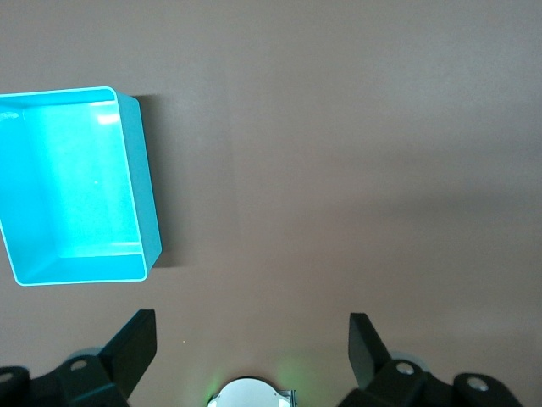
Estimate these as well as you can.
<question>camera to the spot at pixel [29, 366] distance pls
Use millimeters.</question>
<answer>Roughly 744 millimetres</answer>
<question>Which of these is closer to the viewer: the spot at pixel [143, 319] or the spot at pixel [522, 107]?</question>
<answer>The spot at pixel [143, 319]</answer>
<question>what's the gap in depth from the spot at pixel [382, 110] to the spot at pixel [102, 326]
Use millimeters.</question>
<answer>Roughly 132 millimetres</answer>
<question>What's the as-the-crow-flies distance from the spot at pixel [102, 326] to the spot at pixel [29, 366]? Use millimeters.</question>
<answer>Roughly 214 millimetres</answer>
